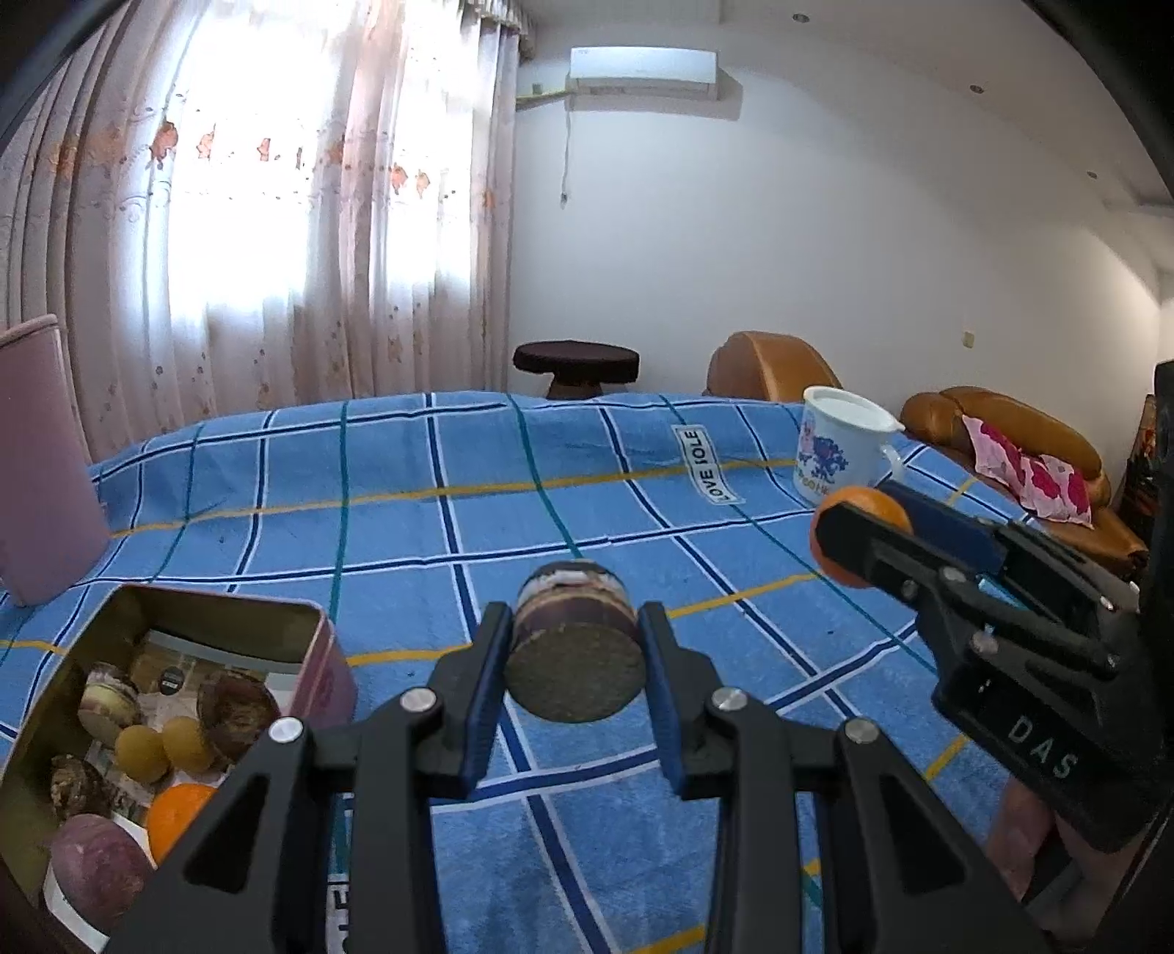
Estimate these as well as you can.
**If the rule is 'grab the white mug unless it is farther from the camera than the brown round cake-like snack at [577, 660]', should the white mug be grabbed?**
No

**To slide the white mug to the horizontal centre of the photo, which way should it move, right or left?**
Left

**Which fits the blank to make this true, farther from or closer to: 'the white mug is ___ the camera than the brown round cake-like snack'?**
Farther from

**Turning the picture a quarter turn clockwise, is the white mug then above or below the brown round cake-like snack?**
Below

